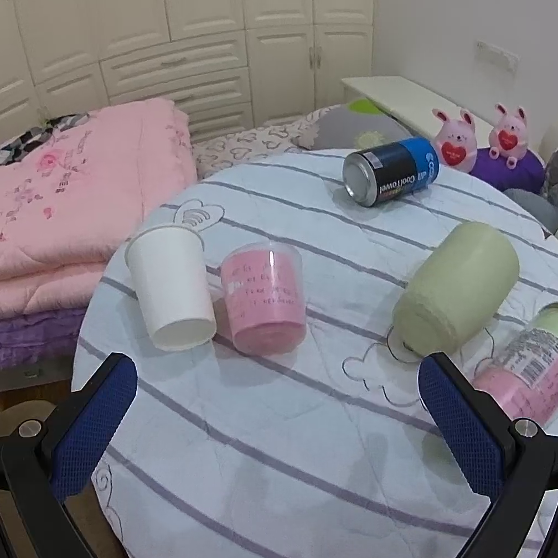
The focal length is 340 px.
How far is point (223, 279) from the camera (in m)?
0.264
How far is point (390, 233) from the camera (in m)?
0.350
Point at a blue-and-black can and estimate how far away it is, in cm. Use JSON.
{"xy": [380, 174], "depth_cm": 34.8}
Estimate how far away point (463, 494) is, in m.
0.162
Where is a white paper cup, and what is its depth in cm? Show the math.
Position in the image: (164, 259)
Opposite edges: (159, 226), (181, 350)
Size in the image = sqrt((181 - 159)**2 + (350 - 226)**2) = 126 px
Actual size ~ 10.2 cm
Distance from the camera = focal length * actual size / size in the image = 340 * 10.2 / 126 = 27.5 cm
